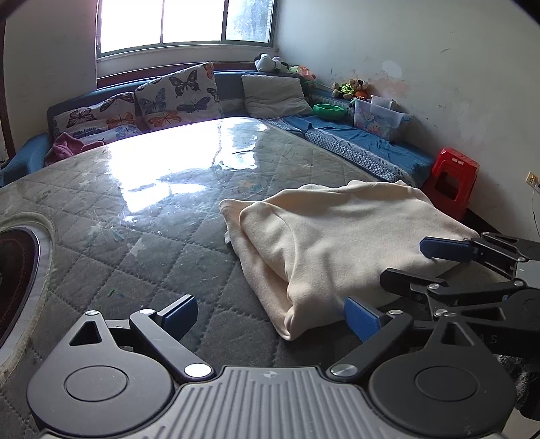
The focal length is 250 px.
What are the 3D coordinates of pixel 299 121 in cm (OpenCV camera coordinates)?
(21.3, -87.9, 175.7)

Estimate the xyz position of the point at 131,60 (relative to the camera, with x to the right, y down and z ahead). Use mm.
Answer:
(-1369, -1733, 1716)

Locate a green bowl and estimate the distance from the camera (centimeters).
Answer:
(328, 111), 184.8 centimeters

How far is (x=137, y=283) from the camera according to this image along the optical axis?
7.26 inches

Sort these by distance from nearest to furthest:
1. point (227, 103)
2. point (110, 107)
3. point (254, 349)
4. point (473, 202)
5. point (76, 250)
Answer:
point (254, 349)
point (76, 250)
point (110, 107)
point (473, 202)
point (227, 103)

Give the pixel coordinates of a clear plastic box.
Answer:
[378,119]

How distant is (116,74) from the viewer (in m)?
1.53

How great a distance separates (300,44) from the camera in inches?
87.15

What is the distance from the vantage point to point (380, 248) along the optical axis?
212 millimetres

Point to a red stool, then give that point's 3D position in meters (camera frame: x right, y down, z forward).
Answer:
[452, 182], at (1.243, -0.378, 1.363)

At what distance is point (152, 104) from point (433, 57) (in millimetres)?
2131

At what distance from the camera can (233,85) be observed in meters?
1.81

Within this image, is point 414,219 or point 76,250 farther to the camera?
point 414,219

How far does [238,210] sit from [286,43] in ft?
10.33

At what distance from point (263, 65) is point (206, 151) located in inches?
83.07

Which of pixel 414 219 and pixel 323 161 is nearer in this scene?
pixel 414 219

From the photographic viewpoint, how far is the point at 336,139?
1526 millimetres

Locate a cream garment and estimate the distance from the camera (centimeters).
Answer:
(337, 242), 21.1 centimeters

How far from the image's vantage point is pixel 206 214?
26.1 centimetres

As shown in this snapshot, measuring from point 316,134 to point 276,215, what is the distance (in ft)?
5.19

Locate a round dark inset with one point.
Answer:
(20,263)

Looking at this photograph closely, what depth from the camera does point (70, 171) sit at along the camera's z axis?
1.163ft
